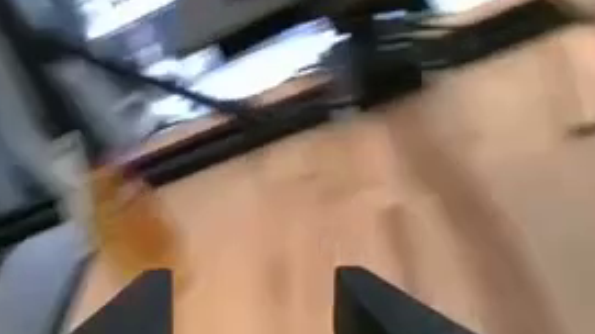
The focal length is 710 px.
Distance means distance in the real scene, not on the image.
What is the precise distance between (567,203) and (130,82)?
18.99 inches

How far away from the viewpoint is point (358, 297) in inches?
3.72

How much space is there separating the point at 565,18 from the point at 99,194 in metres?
0.53

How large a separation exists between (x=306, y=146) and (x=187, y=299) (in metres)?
0.25

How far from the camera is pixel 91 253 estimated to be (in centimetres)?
78.3

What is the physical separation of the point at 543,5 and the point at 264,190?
1.214ft

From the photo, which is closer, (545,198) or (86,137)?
(545,198)

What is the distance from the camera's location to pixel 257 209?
2.368 feet

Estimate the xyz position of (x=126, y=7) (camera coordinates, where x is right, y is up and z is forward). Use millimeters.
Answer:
(-905, 838, 3665)

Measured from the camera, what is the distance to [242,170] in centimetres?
81.8

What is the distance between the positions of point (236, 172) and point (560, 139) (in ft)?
1.14

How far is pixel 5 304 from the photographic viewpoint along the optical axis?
107.29 inches

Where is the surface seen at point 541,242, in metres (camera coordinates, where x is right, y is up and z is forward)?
(0.165, -0.053, 0.520)

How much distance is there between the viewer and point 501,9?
0.86 meters

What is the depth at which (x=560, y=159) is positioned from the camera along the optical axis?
0.60 metres

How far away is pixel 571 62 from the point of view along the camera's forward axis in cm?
72.7

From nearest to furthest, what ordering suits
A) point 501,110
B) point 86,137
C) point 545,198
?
point 545,198 < point 501,110 < point 86,137

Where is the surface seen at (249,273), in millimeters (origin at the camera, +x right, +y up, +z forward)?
(-44, -94, 628)

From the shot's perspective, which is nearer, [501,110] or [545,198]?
[545,198]

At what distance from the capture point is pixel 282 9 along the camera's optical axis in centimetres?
115.6

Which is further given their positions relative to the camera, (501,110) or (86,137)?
(86,137)

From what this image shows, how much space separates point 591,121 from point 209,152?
0.42m

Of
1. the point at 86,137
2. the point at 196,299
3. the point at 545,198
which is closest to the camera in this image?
the point at 545,198
